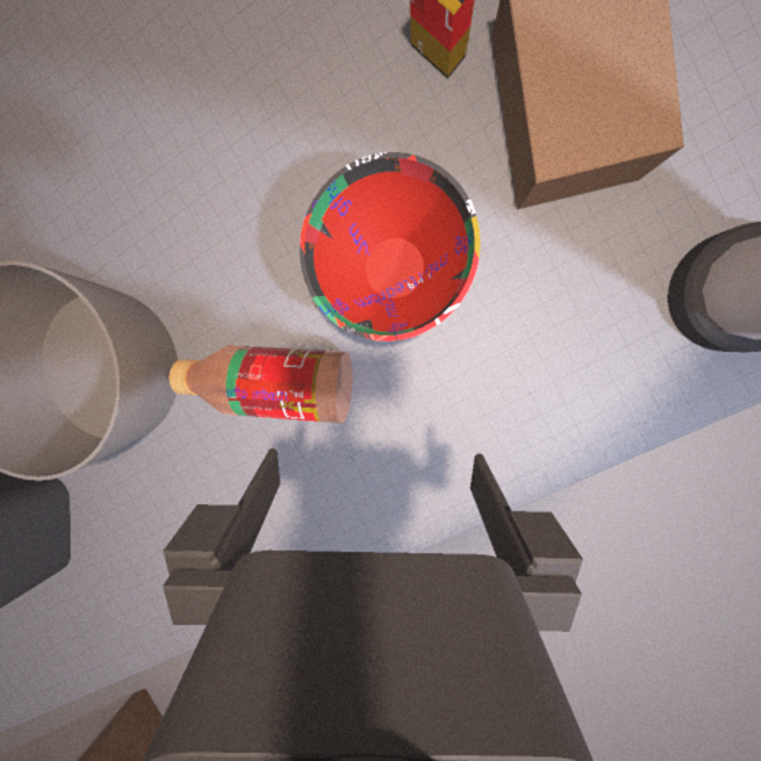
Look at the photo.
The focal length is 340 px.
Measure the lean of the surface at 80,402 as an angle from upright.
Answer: 90°
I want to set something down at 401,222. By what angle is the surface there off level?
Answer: 53°
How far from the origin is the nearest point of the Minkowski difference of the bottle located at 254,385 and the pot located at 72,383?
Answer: 1.8 centimetres
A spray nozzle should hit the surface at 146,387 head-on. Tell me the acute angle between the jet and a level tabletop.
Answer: 7°
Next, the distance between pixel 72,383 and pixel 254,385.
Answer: 22.4 centimetres
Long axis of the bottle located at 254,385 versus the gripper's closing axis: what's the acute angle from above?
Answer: 1°
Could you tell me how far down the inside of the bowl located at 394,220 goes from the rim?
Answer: 5.8 centimetres
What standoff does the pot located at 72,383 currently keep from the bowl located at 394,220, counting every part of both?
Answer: 14.7 centimetres
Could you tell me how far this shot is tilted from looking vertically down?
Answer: 10°
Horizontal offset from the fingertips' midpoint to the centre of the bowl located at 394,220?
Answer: 11.8 centimetres
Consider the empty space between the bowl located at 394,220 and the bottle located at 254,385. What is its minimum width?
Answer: 2.4 centimetres
